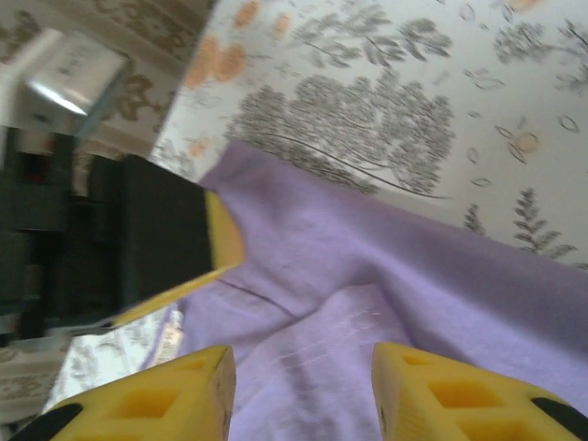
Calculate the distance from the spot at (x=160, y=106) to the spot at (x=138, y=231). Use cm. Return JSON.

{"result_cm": 30.1}

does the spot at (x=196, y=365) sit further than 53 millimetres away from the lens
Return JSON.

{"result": true}

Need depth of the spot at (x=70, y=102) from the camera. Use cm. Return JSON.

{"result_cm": 15.2}

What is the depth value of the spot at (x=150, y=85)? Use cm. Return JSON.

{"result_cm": 37.5}

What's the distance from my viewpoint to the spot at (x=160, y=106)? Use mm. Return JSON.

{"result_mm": 389}

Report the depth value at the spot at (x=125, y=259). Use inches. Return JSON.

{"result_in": 4.9}

